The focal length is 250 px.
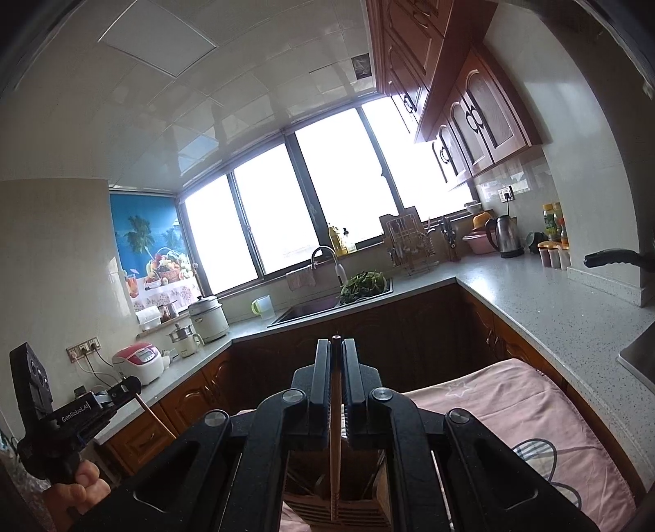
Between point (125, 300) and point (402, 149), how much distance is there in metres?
2.407

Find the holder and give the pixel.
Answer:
(368,513)

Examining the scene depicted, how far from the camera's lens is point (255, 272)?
2246 mm

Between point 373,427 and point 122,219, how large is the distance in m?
2.320

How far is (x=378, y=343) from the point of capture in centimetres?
133.6

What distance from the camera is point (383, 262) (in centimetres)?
177.4

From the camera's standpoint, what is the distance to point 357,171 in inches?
75.55

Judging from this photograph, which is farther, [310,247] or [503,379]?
[310,247]

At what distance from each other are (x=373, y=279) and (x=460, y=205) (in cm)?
98.0

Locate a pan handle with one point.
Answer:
[614,259]

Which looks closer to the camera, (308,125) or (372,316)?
(372,316)

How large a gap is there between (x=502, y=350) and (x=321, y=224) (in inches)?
64.97

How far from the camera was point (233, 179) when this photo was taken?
83.70 inches

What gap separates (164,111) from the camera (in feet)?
3.302

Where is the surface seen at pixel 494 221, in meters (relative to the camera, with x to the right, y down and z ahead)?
(0.884, -0.325, 1.151)

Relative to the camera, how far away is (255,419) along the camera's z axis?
66 millimetres

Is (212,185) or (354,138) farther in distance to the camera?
(212,185)

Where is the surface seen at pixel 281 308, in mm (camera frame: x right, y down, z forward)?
(-417, 223, 2011)

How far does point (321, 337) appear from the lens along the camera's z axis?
1.395 metres
